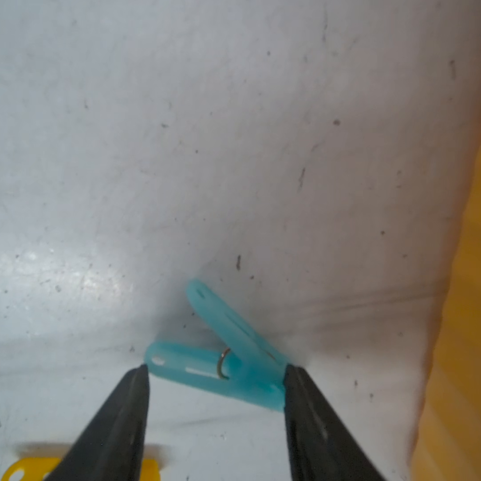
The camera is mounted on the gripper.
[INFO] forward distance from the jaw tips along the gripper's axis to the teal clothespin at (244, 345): 10 millimeters
